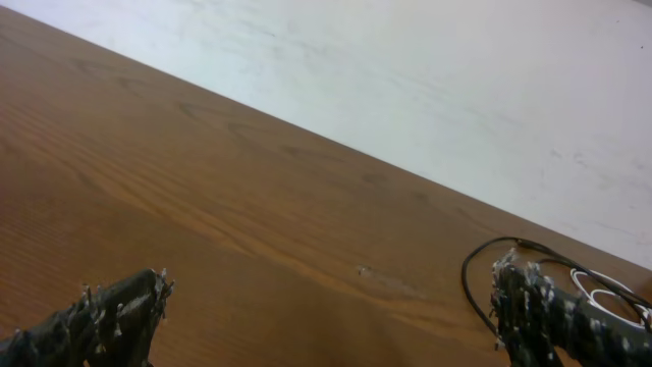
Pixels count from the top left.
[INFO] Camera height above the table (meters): 0.243
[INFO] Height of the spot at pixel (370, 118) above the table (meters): 0.064
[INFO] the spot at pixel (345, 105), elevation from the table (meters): 0.068
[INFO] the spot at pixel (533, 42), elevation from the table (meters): 0.264
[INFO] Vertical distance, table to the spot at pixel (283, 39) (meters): 0.137
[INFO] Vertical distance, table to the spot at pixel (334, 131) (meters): 0.016
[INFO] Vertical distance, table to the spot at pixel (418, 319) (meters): 0.000
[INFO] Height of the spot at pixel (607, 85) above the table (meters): 0.245
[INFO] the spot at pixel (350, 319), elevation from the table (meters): 0.000
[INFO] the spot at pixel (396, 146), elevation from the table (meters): 0.033
